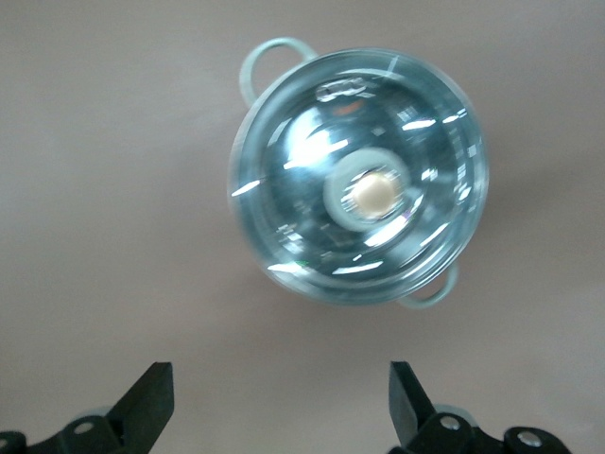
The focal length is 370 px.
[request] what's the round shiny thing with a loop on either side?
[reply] a pot with a glass lid
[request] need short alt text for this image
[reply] Wrist camera view of a lidded pot
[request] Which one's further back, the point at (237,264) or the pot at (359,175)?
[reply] point at (237,264)
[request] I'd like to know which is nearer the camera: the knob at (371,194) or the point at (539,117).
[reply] knob at (371,194)
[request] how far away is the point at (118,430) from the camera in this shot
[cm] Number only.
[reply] 11.0
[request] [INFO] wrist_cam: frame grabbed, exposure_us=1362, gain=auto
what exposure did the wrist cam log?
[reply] 1362 µs
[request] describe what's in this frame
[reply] A lidded pot with two pale side handles sits on a plain beige-grey surface, with two black gripper fingers at the bottom edge.
